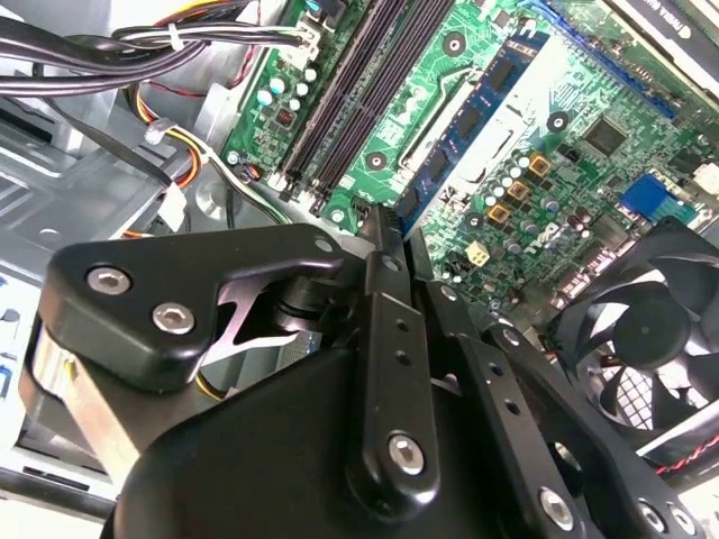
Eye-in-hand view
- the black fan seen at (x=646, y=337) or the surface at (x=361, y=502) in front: The surface at (x=361, y=502)
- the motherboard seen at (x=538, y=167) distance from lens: 0.261 m
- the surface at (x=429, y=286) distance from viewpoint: 0.127 m
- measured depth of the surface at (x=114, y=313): 0.069 m
